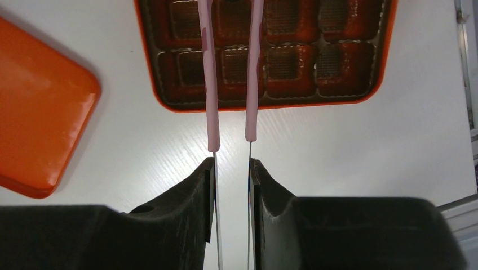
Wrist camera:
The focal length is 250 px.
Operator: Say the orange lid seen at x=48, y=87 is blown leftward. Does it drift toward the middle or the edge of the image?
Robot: the edge
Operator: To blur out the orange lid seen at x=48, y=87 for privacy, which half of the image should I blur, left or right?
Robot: left
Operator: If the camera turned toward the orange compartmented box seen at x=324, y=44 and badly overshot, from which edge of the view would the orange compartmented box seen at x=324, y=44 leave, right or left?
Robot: left
